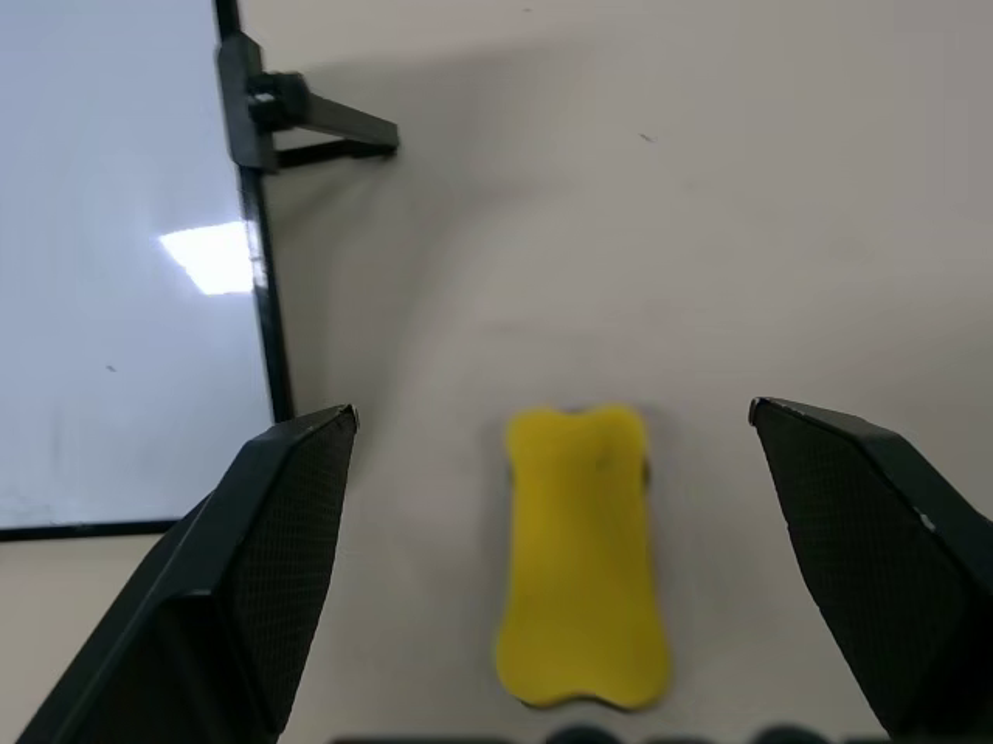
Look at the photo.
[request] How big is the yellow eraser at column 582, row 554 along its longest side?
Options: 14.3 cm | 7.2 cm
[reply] 7.2 cm
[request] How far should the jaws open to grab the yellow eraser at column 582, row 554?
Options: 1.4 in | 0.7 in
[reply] 1.4 in
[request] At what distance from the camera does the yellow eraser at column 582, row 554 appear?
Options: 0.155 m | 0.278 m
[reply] 0.155 m
